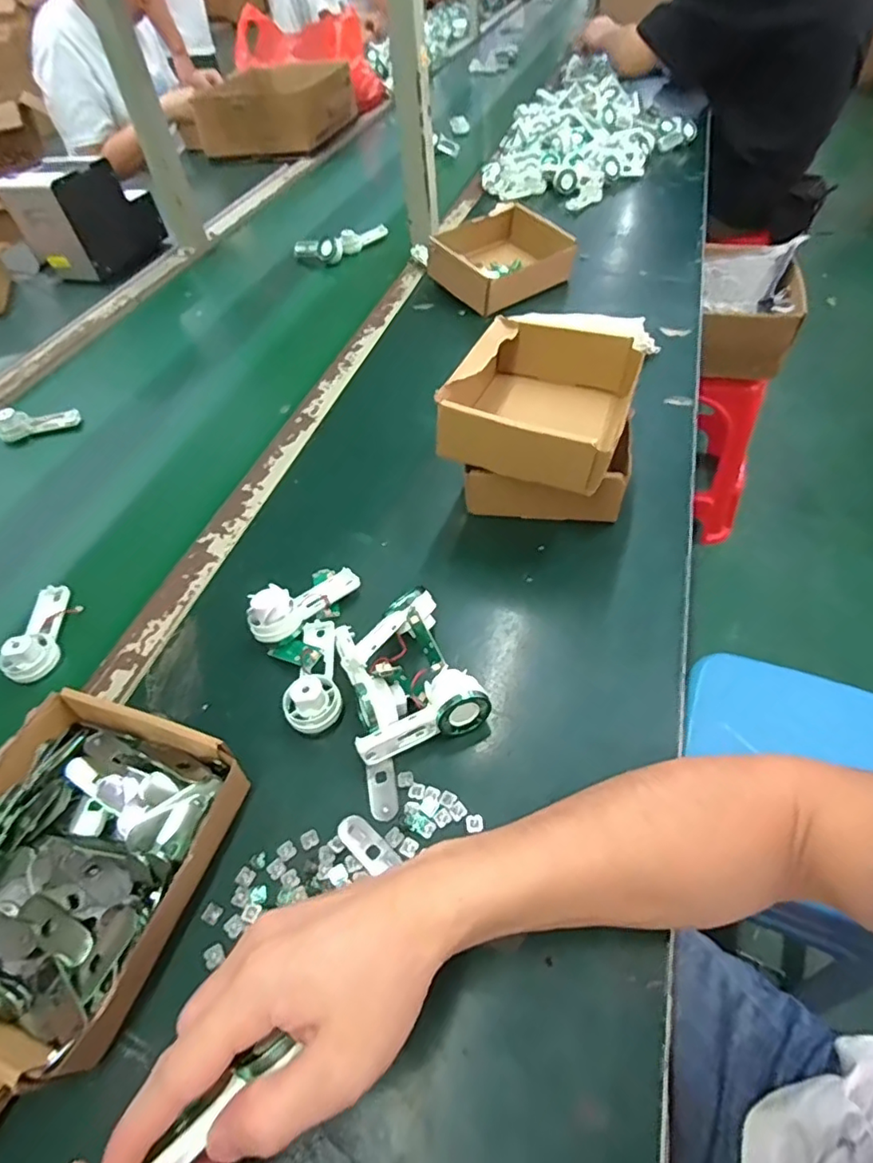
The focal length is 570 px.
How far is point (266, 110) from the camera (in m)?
1.283
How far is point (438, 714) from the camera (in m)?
0.376
